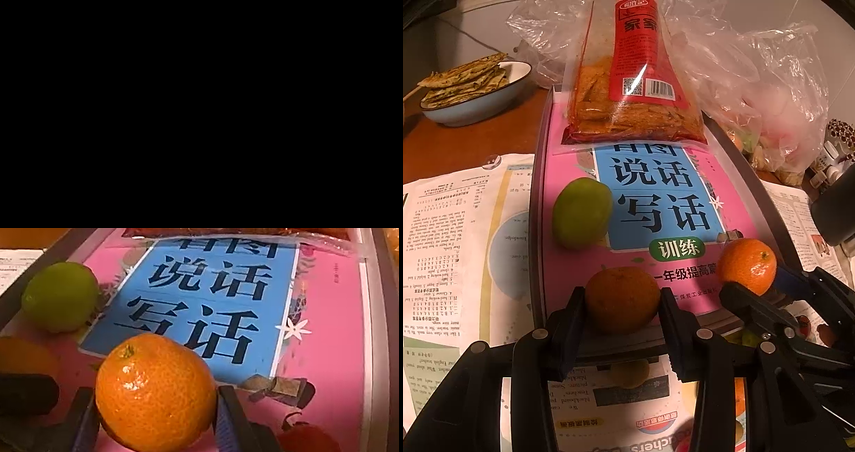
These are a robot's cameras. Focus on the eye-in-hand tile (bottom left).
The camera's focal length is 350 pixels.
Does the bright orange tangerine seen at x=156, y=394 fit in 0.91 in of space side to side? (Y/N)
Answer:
N
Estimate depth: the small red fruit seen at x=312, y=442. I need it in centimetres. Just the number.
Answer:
10.9
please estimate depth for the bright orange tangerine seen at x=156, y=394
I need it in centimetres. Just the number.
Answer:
9.8
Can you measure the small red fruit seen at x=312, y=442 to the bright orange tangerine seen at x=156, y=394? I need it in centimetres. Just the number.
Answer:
6.1
